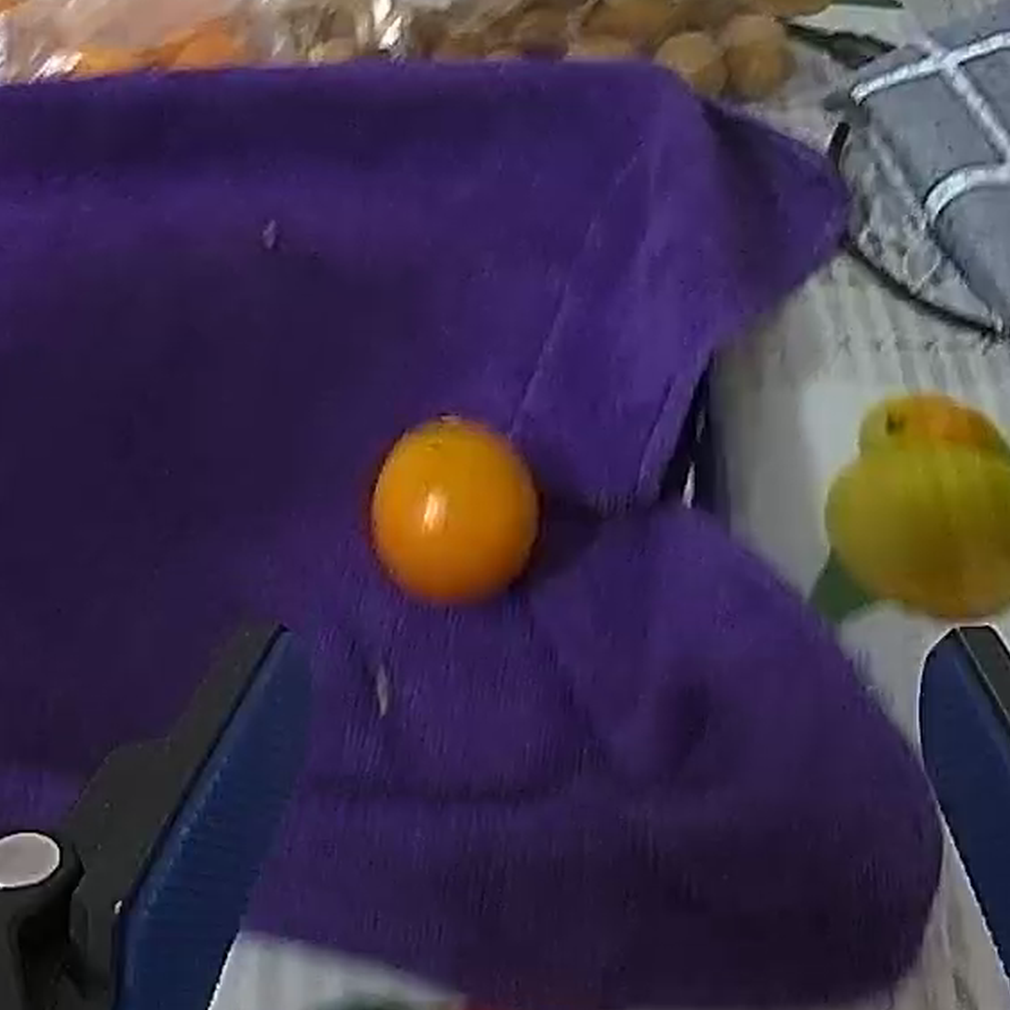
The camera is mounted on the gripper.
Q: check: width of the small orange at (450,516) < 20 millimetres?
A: no
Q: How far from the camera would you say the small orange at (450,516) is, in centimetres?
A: I'd say 20.4 centimetres.
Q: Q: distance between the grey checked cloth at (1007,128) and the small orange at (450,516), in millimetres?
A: About 176 millimetres.
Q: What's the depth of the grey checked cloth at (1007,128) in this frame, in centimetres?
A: Its depth is about 27.4 centimetres.
